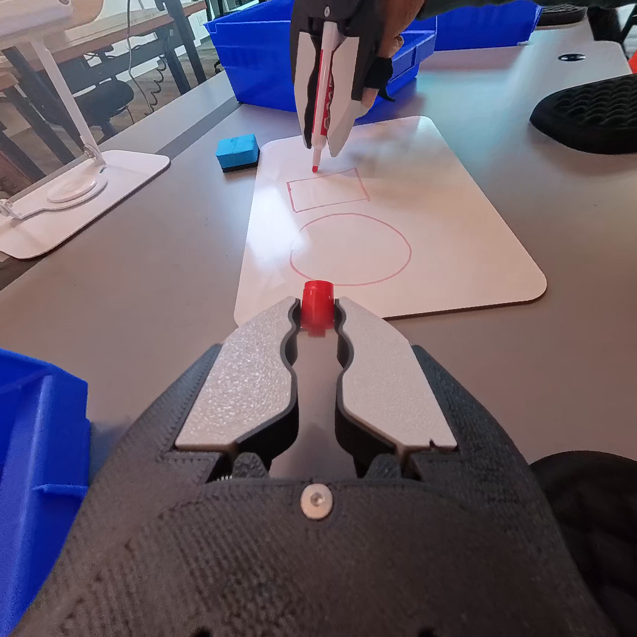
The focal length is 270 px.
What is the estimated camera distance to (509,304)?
18.7cm

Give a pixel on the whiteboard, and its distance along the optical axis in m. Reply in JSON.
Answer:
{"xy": [465, 241], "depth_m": 0.225}

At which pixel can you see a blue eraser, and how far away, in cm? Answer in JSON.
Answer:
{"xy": [237, 151], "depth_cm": 33.5}

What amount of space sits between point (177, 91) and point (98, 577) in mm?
3845

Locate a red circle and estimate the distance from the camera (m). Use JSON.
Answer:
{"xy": [350, 249], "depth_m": 0.238}

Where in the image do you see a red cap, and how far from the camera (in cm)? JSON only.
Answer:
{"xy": [317, 305], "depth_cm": 13.0}

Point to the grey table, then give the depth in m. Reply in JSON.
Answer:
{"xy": [138, 275], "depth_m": 0.255}

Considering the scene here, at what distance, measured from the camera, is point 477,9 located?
19.16 inches

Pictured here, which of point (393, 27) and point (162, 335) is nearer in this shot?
point (162, 335)

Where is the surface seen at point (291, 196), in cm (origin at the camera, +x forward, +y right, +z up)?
(29.9, -3.0, 13.7)

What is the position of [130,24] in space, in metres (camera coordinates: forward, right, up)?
(1.421, -0.998, 1.563)

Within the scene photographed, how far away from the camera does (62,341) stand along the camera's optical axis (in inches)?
8.67

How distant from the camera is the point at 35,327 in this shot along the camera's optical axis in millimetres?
234

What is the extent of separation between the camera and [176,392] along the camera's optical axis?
7.6cm

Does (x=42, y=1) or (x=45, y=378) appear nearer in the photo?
(x=45, y=378)

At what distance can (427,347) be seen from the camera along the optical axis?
176 mm

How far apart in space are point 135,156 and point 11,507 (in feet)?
1.548

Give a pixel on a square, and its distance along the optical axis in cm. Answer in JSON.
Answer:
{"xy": [327, 189], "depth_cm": 29.7}

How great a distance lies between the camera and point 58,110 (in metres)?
1.089

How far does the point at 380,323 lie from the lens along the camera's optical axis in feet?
0.347

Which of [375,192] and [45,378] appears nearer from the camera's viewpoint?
[45,378]

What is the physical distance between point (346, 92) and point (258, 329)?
0.266 metres

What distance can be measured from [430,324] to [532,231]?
13.2cm
